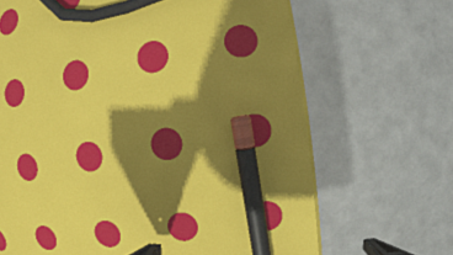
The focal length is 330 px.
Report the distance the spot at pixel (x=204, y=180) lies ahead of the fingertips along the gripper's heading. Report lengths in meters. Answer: roughly 0.009 meters
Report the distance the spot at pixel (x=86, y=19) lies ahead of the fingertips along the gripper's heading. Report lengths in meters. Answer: roughly 0.008 meters
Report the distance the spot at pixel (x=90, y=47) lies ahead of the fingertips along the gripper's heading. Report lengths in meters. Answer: roughly 0.012 meters
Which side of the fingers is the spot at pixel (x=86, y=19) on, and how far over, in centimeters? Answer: left: 7.5 centimeters
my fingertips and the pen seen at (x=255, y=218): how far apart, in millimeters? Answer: roughly 14 millimeters
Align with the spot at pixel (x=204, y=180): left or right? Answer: left
